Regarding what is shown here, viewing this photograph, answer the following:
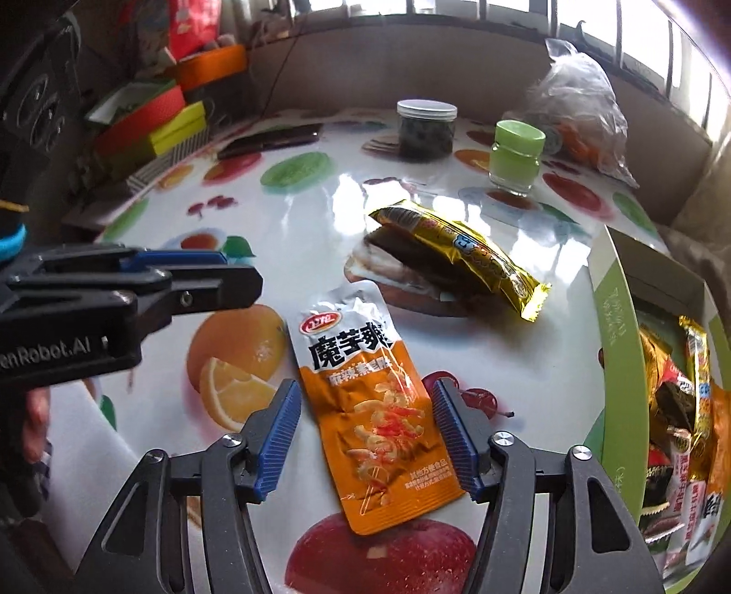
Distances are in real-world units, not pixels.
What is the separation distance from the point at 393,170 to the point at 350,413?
238 millimetres

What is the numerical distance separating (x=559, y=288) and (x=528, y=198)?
0.392 feet

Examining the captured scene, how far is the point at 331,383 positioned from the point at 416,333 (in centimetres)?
5.1

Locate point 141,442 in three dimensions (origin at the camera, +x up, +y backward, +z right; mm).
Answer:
(-76, -110, -128)

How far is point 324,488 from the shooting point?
0.332 feet

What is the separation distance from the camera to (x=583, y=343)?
0.426ft

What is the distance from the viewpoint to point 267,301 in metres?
0.163

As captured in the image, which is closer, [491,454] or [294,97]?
[491,454]

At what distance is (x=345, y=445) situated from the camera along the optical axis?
0.108 meters

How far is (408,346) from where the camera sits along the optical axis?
14.0 cm

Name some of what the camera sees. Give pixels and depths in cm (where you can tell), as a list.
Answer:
- green box (617, 347)
- gold snack packet (461, 256): 15.2 cm

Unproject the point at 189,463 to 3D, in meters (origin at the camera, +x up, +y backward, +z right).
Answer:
(-0.047, -0.065, -0.054)

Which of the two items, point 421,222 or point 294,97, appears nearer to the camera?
point 421,222

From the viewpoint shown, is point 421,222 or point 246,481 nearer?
point 246,481

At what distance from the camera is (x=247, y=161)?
1.020 feet

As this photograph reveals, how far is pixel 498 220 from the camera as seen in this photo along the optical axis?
20.1 centimetres

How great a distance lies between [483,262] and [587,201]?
0.231 m

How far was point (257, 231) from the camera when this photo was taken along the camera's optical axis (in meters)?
0.208
